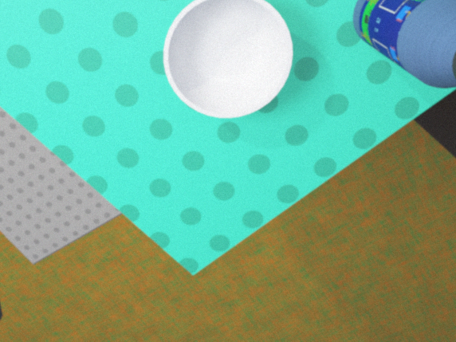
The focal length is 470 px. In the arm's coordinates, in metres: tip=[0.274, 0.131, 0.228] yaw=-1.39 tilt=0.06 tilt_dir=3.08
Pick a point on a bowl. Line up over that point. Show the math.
Bowl: pixel (228, 53)
Spot straight below the gripper: (213, 42)
Gap right in the picture ~ 0.011 m
Gap up in the picture ~ -0.008 m
Picture right, in the arm's axes = (cos(yaw), sin(yaw)) = (cos(-1.39), sin(-1.39)) = (0.180, -0.984)
Picture up, in the arm's axes = (-sin(yaw), cos(yaw)) = (0.984, 0.180)
Move = gap right * picture right + gap up * picture up = 0.011 * (0.180, -0.984) + (-0.008) * (0.984, 0.180) = (-0.006, -0.012) m
Goal = tip + move = (0.274, 0.131) + (-0.006, -0.012) = (0.268, 0.119) m
Length of the move = sqrt((-0.006)**2 + (-0.012)**2) = 0.013 m
Lined up before moving (within 0.02 m)? 0.013 < 0.02, so yes
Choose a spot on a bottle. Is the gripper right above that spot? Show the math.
Bottle: pixel (442, 37)
Spot straight below the gripper: (213, 42)
Gap right in the picture ~ 0.107 m
Gap up in the picture ~ 0.028 m
Picture right, in the arm's axes = (cos(yaw), sin(yaw)) = (cos(-1.39), sin(-1.39)) = (0.180, -0.984)
Picture up, in the arm's axes = (-sin(yaw), cos(yaw)) = (0.984, 0.180)
Move = gap right * picture right + gap up * picture up = 0.107 * (0.180, -0.984) + 0.028 * (0.984, 0.180) = (0.047, -0.100) m
Goal = tip + move = (0.274, 0.131) + (0.047, -0.100) = (0.321, 0.031) m
Length of the move = sqrt(0.047**2 + (-0.100)**2) = 0.110 m
Lined up (within 0.02 m)? 0.110 >= 0.02, so no
